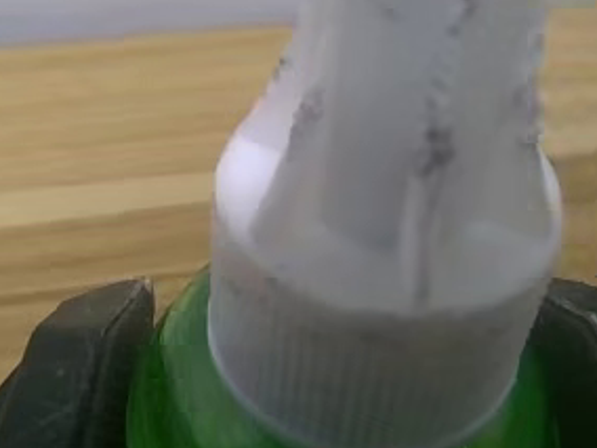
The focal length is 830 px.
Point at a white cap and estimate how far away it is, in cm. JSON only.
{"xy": [387, 224], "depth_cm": 5.5}
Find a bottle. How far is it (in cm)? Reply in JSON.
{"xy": [345, 444], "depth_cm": 6.3}
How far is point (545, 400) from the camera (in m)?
0.07
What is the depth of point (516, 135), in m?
0.06
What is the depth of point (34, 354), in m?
0.07
